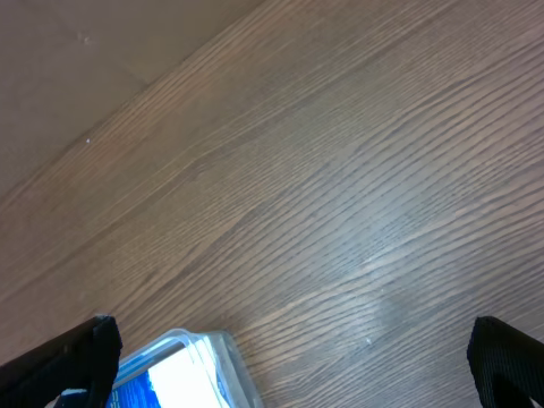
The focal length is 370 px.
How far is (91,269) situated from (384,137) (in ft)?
1.42

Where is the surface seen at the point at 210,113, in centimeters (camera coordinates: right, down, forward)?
(-8.3, -12.2, 50.1)

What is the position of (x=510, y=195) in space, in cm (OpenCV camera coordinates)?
(23.6, -0.8, 35.1)

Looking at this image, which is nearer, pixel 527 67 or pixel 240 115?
pixel 527 67

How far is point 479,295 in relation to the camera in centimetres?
34.6

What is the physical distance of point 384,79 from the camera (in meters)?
0.42

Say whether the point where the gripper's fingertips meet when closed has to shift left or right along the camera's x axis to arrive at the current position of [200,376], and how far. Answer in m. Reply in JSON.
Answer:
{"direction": "left", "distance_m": 0.079}

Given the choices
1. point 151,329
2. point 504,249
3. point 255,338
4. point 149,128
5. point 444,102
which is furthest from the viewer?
point 149,128

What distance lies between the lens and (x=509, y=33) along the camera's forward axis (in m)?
0.38

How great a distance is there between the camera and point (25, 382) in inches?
2.60

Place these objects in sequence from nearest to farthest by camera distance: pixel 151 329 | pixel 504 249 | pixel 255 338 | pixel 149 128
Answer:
pixel 504 249, pixel 255 338, pixel 151 329, pixel 149 128

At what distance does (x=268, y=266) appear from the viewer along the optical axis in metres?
0.43

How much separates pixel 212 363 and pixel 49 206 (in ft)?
1.24

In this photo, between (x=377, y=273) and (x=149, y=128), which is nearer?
(x=377, y=273)

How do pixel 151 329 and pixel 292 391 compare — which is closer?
pixel 292 391

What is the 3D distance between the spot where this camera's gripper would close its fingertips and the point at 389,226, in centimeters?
31.8

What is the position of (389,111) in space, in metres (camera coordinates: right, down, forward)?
(0.134, -0.105, 0.411)

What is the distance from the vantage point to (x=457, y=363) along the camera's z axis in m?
0.34

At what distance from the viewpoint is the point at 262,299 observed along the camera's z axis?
1.399ft

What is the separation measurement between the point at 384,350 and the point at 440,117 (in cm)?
25.4

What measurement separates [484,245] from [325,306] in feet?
0.57

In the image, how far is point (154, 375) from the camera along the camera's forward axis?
0.40m

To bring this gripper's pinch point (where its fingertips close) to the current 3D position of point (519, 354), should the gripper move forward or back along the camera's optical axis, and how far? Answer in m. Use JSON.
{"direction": "back", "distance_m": 0.023}

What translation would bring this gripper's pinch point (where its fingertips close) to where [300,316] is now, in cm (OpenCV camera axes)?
(2.8, 9.0, 31.2)

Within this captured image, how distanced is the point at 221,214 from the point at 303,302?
0.15 m

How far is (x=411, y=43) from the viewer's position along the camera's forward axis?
416mm

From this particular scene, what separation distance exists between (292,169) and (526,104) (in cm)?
25.5
